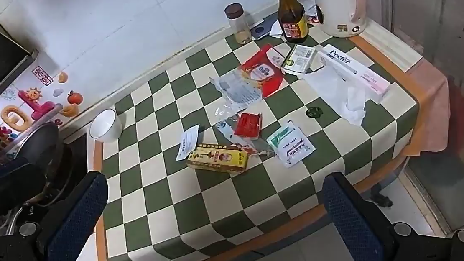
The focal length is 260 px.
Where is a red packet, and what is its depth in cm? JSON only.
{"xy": [248, 125], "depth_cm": 63.1}
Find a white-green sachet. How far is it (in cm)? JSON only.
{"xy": [290, 143], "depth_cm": 55.4}
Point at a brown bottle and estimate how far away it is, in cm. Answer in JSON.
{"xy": [291, 8], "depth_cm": 68.0}
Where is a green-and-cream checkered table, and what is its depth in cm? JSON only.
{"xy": [175, 217], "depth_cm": 56.1}
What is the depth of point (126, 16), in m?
0.759
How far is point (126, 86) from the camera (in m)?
0.916
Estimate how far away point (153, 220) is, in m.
0.577
